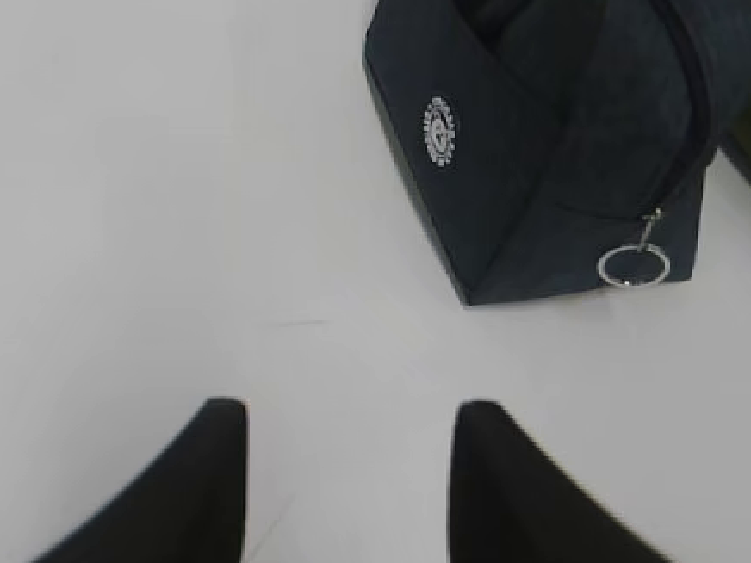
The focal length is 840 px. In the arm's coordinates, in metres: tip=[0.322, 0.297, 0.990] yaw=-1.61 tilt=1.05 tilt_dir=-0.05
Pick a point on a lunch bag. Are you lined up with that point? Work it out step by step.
Lunch bag: at (576, 57)
Where the gripper would land if it went straight down: below the picture
Error right in the picture ≈ 0.082 m
Error up in the picture ≈ 0.184 m
Picture right, in the arm's axes = (cos(yaw), sin(yaw)) = (cos(-1.61), sin(-1.61)) = (-0.039, -0.999)
Picture up, in the arm's axes = (-sin(yaw), cos(yaw)) = (0.999, -0.039)
Move = error right × picture right + error up × picture up = 0.082 × (-0.039, -0.999) + 0.184 × (0.999, -0.039) = (0.181, -0.089) m
New position = tip + move = (0.322, 0.297) + (0.181, -0.089) = (0.503, 0.208) m
Length of the move = √(0.181² + (-0.089)²) = 0.202 m
Lined up (within 0.02 m)? 0.202 ≥ 0.02, so no
